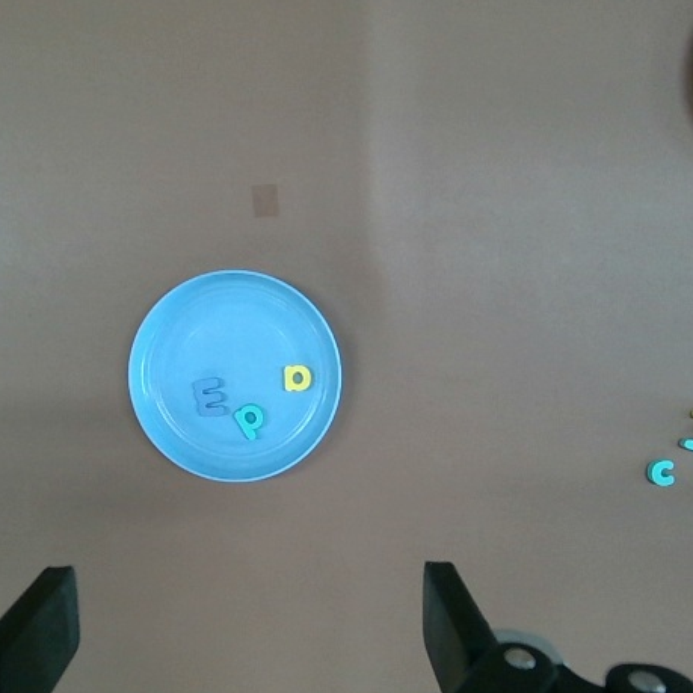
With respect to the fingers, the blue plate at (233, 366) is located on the left.
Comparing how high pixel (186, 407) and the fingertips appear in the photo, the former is higher.
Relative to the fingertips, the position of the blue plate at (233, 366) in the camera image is higher.
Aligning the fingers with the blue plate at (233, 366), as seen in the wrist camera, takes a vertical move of 1.6 cm up.
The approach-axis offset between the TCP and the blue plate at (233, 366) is 39.6 cm.
